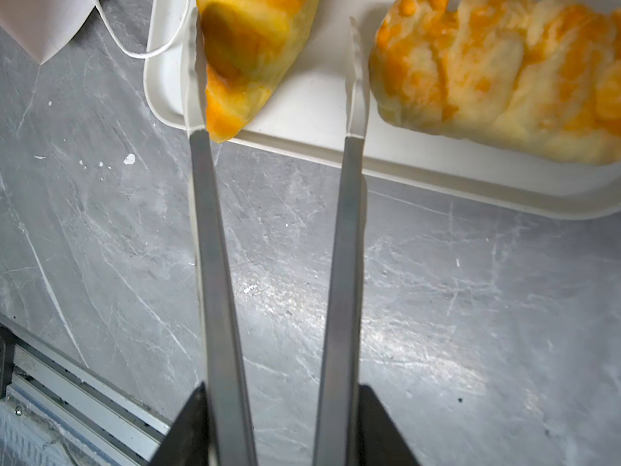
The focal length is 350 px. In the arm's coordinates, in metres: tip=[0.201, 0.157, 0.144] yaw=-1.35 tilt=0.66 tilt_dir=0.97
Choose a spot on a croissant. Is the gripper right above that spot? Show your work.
Croissant: pixel (255, 5)
Going straight down, the gripper lands at: (276, 403)
Offset right in the image: about -0.045 m
Offset up in the image: about 0.138 m
Image right, in the arm's axes = (cos(yaw), sin(yaw)) = (cos(-1.35), sin(-1.35)) = (0.219, -0.976)
Image up, in the arm's axes = (-sin(yaw), cos(yaw)) = (0.976, 0.219)
Move = offset right * image right + offset up * image up = -0.045 * (0.219, -0.976) + 0.138 * (0.976, 0.219) = (0.125, 0.074) m
Target = tip + move = (0.201, 0.157) + (0.125, 0.074) = (0.326, 0.231) m
Distance to move = sqrt(0.125^2 + 0.074^2) = 0.145 m
Lined up (within 0.02 m)? 0.145 >= 0.02, so no
